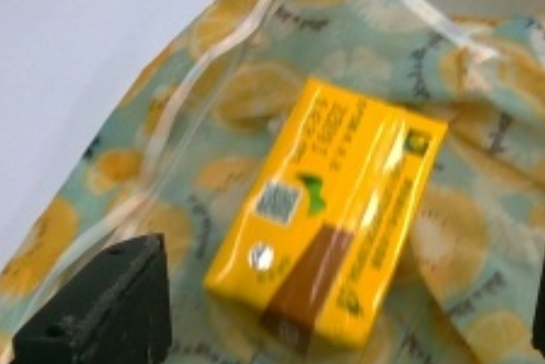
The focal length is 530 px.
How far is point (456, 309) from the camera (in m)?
0.181
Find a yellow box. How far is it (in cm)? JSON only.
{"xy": [308, 253], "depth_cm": 12.4}
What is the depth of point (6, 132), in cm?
27.9
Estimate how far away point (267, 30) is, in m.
0.241
